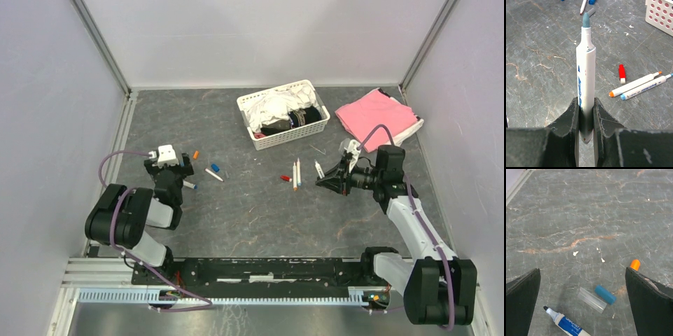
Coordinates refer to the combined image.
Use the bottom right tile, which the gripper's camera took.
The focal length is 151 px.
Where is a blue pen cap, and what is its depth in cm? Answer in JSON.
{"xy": [605, 294], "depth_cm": 20.2}
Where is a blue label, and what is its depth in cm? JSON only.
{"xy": [565, 323], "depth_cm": 17.9}
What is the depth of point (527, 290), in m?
0.114
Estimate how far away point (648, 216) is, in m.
0.294
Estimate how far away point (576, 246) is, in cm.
26.0
